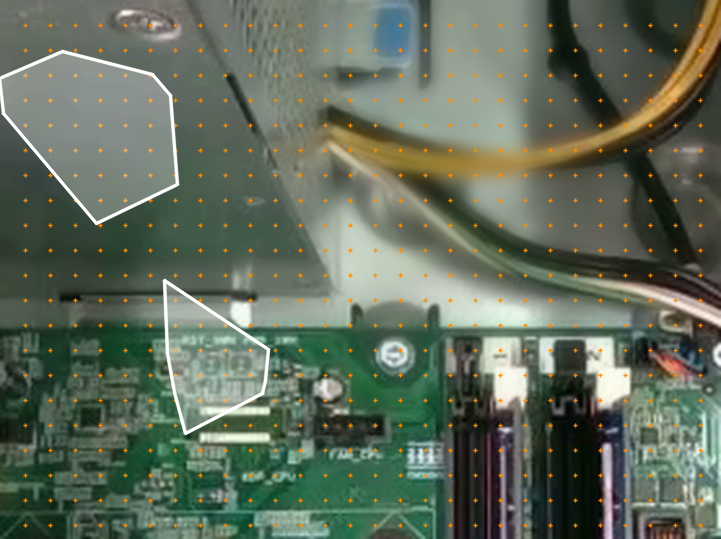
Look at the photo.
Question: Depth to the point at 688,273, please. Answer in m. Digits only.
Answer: 0.219

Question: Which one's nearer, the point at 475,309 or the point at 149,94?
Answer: point at 149,94

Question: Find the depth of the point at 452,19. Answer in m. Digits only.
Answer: 0.252

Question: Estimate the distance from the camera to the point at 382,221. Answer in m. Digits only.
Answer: 0.242

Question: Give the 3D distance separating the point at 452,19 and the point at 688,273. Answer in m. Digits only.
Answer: 0.083

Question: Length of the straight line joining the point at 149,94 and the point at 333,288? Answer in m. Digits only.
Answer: 0.114

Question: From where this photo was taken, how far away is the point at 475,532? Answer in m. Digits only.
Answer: 0.212

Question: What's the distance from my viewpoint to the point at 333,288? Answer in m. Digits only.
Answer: 0.231

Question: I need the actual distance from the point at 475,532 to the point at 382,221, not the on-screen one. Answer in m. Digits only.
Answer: 0.075

